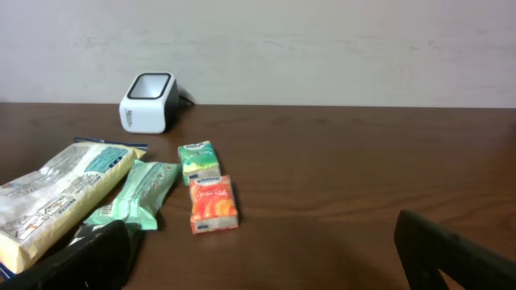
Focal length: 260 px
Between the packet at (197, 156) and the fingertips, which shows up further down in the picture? the fingertips
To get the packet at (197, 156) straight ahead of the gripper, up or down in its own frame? down
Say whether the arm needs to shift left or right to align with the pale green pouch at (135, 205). left
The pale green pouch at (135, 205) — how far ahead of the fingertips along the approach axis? 6.5 in
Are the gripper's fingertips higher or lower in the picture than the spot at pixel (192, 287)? higher
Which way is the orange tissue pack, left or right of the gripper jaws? left
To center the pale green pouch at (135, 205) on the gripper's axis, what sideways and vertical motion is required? 5.4 in to the left, 4.5 in down
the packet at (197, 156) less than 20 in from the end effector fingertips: yes
